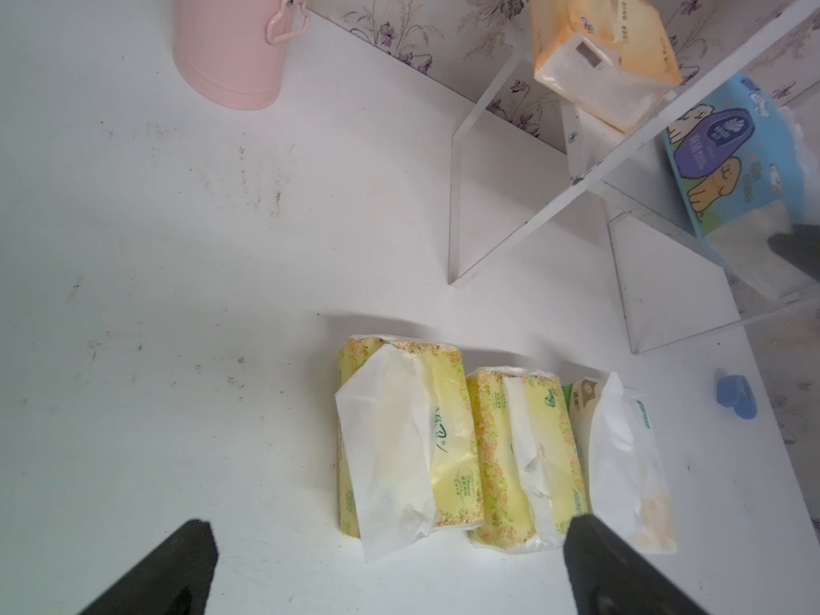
Q1. What left-right shift would put the TCP in line with the pink cup? A rough figure will do.
A1. The lateral offset of the pink cup from the gripper fingertips is 5 inches to the left.

Q2. Tell me how far into the scene the pink cup sits, measured from the camera. A rough figure will do.
A2. Along the camera's viewing axis, the pink cup is 11 inches out.

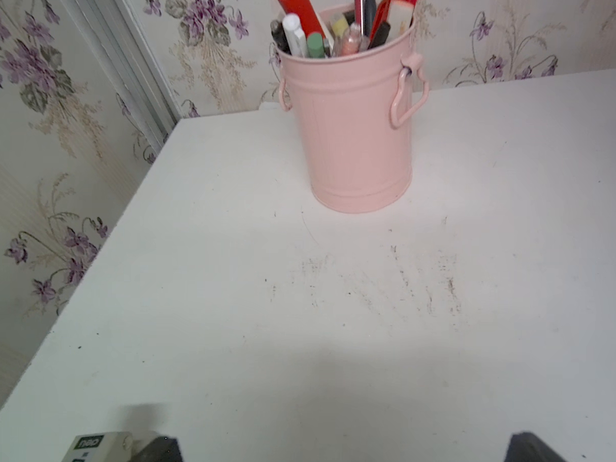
Q3. Tell me how far into the scene the pink cup sits, measured from the camera. A rough figure will do.
A3. Along the camera's viewing axis, the pink cup is 8 inches out.

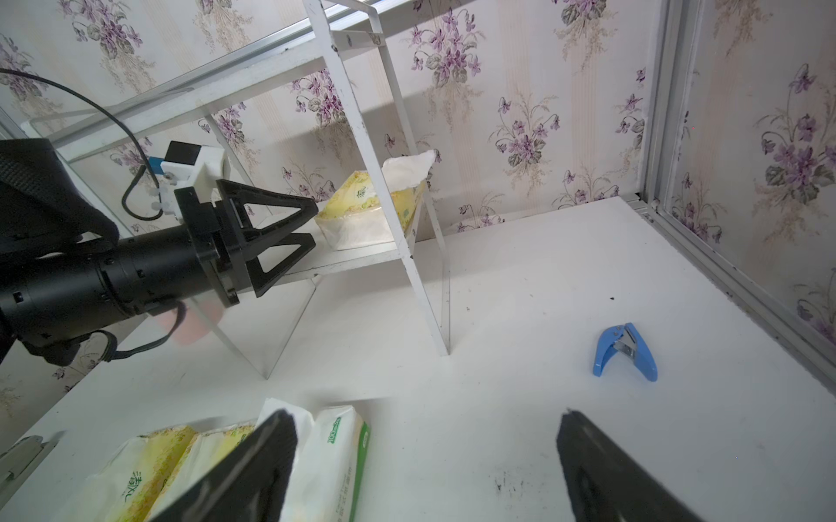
Q4. Tell me how far into the scene the blue staple remover sits, measured from the camera. A rough figure will do.
A4. Along the camera's viewing axis, the blue staple remover is 12 inches out.

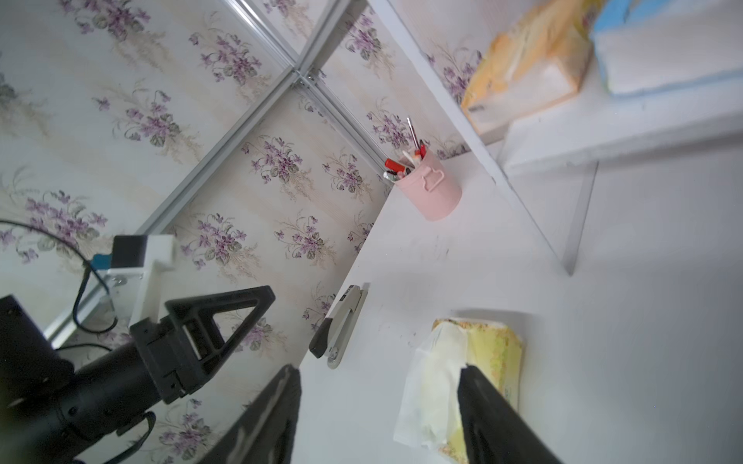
Q5. Tell me how far into the scene the pink cup sits, measured from the camera. A rough figure will do.
A5. Along the camera's viewing axis, the pink cup is 19 inches out.

